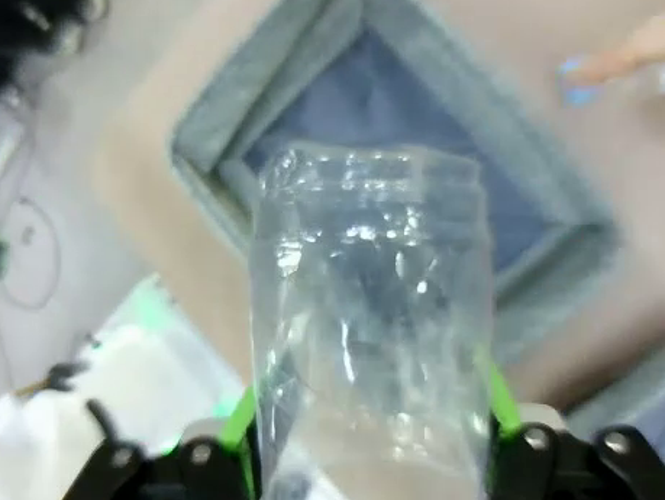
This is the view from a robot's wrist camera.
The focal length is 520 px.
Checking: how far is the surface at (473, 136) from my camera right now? Approximately 39.2cm
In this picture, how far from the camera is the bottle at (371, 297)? Approximately 11.0cm
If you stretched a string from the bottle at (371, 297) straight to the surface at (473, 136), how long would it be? Approximately 31.4cm
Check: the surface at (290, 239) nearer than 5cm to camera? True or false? False
